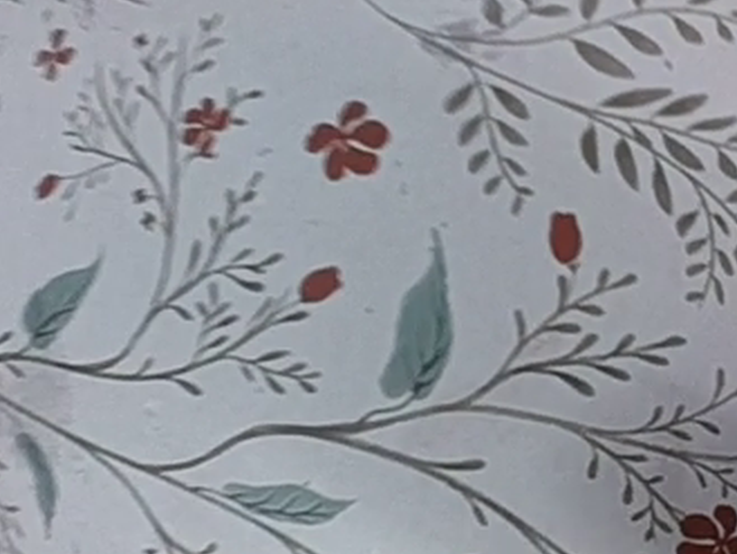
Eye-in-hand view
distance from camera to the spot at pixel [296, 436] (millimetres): 153
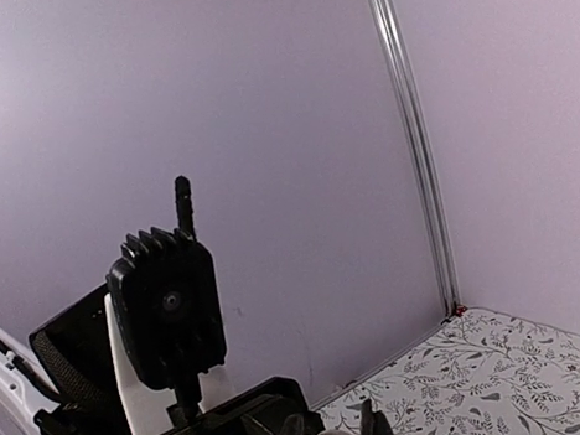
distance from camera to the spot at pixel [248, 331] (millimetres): 702
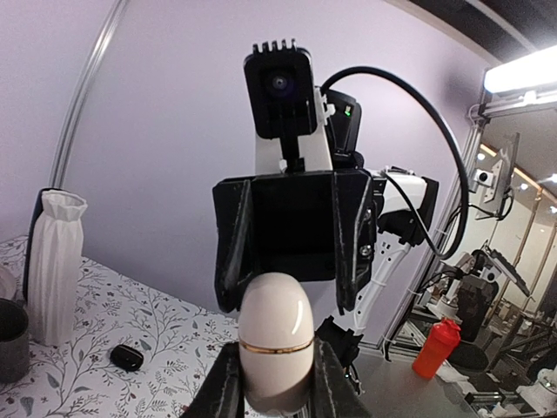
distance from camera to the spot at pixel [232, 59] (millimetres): 655
